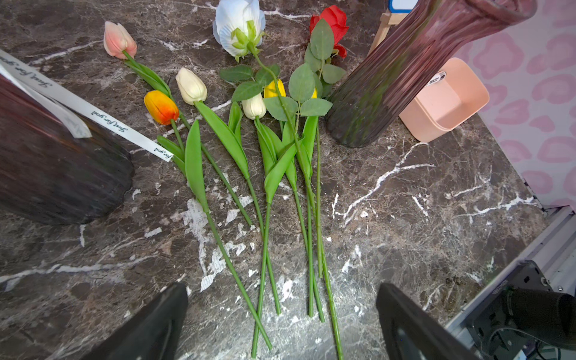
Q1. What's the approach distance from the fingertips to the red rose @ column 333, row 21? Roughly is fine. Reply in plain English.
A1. I'd say 37 cm.

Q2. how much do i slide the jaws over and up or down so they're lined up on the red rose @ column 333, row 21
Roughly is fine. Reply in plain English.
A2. 9 cm right and 16 cm up should do it.

